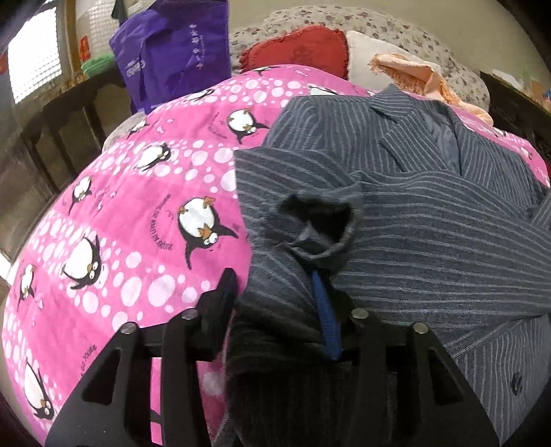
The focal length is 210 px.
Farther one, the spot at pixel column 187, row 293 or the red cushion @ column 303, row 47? The red cushion @ column 303, row 47
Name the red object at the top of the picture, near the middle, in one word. Cushion
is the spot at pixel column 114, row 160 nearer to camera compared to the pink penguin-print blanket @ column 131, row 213 No
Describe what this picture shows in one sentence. A black gripper reaches toward a crumpled dark grey garment lying on a pink blanket with penguins and white dots, with cushions and other fabrics in the background.
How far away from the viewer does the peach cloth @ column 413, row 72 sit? Approximately 16.5 inches
